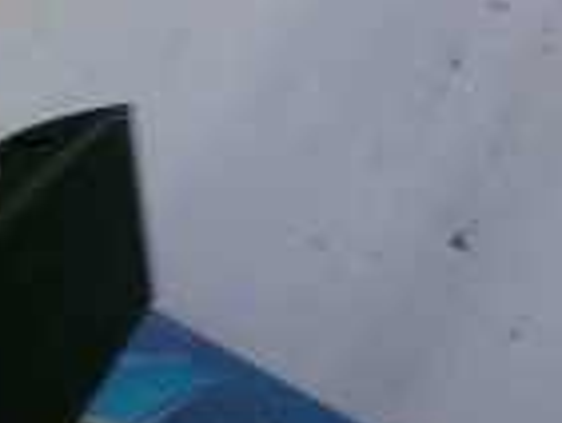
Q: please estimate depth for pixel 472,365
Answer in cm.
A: Somewhere near 34.1 centimeters.
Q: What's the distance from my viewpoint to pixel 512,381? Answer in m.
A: The camera is 0.336 meters from pixel 512,381.
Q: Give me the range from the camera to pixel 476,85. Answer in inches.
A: Its depth is about 14.0 inches.
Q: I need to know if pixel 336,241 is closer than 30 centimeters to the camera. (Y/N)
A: N.
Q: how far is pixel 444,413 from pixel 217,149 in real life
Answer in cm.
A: Best guess: 14.4 centimeters.
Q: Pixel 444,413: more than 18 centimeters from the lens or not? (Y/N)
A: Y.
